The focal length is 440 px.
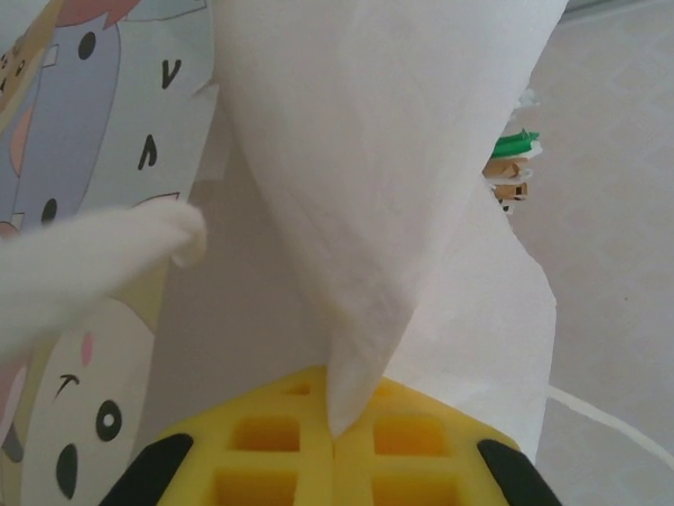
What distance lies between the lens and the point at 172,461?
0.057m

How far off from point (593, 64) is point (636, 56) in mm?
42

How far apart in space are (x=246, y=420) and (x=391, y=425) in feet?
0.076

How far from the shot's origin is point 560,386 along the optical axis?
19.04 inches

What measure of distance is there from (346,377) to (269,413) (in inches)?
0.57

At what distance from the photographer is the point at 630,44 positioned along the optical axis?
20.00 inches

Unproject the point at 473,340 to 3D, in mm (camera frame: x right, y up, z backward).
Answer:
(37, -24, -120)

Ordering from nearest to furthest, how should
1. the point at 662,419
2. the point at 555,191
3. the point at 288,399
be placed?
the point at 288,399 < the point at 662,419 < the point at 555,191

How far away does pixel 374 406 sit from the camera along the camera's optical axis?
73 millimetres

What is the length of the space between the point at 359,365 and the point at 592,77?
59.1 cm

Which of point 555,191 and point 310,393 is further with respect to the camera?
point 555,191

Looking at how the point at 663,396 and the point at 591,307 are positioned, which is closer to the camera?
the point at 663,396

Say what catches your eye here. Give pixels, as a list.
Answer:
- white napkin (389, 155)

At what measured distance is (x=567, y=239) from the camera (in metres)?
0.509

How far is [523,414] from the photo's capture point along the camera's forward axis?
126 millimetres

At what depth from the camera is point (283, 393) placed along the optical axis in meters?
0.077

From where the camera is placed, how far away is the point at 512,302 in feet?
0.433

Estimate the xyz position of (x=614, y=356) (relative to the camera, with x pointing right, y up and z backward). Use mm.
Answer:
(291, -109, -459)
